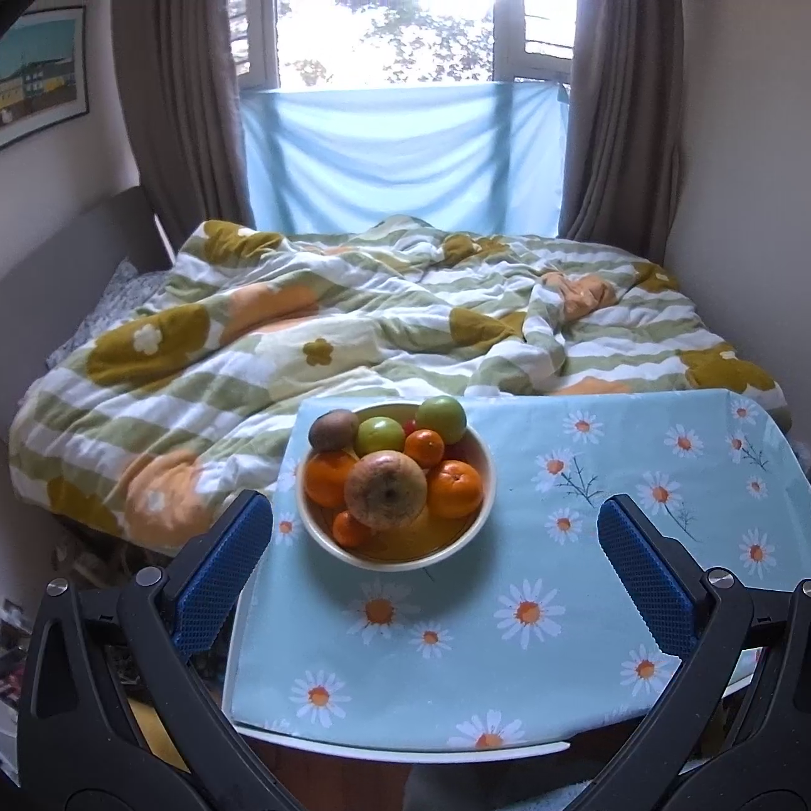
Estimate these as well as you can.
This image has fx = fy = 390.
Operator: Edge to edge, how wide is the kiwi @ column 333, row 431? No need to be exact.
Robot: approx. 5 centimeters
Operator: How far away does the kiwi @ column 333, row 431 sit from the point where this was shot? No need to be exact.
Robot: approx. 36 centimeters
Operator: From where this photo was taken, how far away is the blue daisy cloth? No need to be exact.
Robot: approx. 28 centimeters
